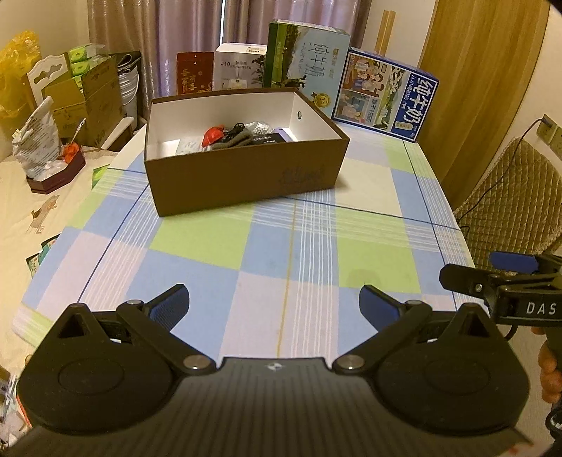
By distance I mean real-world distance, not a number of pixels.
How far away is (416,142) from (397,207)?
0.37 meters

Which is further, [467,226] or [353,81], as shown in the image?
[467,226]

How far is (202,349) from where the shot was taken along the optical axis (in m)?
0.28

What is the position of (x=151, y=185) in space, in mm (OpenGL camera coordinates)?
(-184, 56, -360)

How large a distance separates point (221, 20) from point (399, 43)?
101.0cm

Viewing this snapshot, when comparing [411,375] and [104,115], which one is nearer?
[411,375]

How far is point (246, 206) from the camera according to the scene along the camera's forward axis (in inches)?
18.03

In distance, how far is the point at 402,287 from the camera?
0.38 metres

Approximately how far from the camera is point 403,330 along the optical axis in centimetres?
7.2

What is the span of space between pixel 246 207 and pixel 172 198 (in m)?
0.13

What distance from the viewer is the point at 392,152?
0.65 m

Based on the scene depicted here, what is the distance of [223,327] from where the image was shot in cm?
30.6

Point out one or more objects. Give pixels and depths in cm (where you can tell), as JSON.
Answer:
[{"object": "blue milk carton", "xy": [386, 95], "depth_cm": 63.3}, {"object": "dark cable", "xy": [236, 127]}, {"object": "brown box", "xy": [242, 179], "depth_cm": 41.7}, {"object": "checked tablecloth", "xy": [196, 243], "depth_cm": 39.1}]

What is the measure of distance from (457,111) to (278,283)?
87.0 centimetres

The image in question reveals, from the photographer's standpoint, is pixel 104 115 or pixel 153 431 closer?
pixel 153 431

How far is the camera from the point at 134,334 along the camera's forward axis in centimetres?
7.1

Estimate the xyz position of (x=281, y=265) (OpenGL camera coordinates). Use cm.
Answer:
(0.9, -6.3, -38.3)

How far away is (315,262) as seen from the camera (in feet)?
1.29
